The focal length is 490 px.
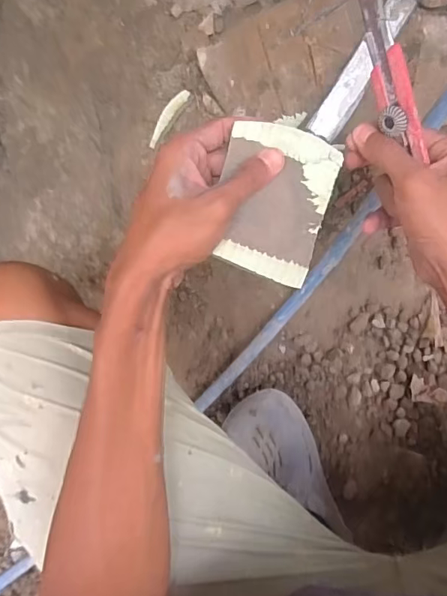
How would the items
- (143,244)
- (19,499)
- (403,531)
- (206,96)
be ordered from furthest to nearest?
1. (403,531)
2. (206,96)
3. (19,499)
4. (143,244)

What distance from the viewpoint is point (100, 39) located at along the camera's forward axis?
24.41 inches

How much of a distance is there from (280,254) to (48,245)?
428 millimetres

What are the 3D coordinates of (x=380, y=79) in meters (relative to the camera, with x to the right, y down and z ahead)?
(0.113, -0.157, 0.326)

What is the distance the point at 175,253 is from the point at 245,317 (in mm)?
331

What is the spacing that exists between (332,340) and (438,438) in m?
0.183

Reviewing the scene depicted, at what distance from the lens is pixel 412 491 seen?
0.645 m

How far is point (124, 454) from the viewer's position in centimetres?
33.9

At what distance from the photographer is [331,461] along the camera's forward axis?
0.660m

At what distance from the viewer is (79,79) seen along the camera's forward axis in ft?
2.115

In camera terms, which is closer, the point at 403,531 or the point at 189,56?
the point at 189,56

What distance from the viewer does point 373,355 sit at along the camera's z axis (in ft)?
2.058

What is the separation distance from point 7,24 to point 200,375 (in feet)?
1.830

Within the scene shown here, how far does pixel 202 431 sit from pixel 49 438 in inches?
4.74

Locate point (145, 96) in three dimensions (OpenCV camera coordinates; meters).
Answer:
(-0.101, -0.264, 0.623)

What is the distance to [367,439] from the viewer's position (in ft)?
2.132

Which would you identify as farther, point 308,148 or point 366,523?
point 366,523

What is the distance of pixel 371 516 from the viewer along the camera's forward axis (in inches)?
26.18

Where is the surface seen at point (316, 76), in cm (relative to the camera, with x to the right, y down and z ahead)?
(10.1, -24.3, 50.5)

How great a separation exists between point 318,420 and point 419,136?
43.2cm

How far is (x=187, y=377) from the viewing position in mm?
687

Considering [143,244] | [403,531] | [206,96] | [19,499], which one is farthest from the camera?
[403,531]

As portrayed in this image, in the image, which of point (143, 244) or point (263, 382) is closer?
point (143, 244)
